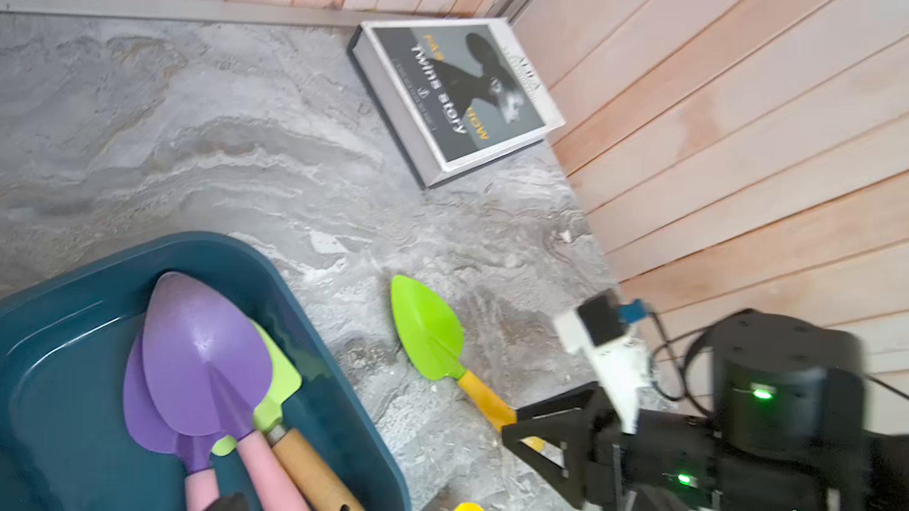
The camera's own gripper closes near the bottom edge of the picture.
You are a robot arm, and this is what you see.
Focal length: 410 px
[request] Moving forward 300 millimeters along where it's aimed, does the hand stay short of the light green shovel at (279, 388)?
A. No
B. Yes
[reply] A.
[request] Is it a move to the right to line the TCP up with the light green shovel at (279, 388)?
A. Yes
B. No
[reply] B.
